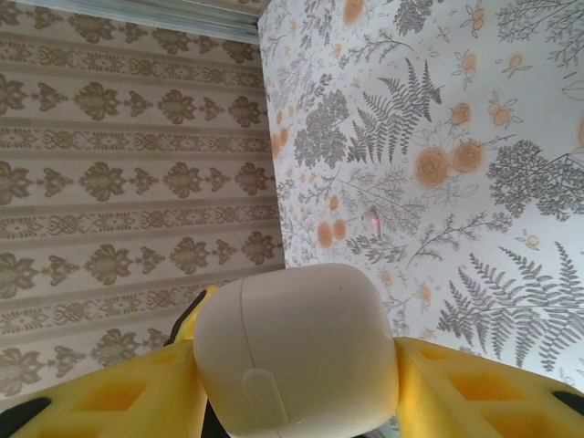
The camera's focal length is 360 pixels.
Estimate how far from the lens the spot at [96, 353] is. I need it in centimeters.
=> 57.2
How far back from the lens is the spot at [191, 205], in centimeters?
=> 67.1
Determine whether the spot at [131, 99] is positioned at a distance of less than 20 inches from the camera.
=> no
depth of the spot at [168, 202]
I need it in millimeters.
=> 653
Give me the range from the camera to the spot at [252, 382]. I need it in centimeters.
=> 8.3
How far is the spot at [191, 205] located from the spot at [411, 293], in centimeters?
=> 44.2
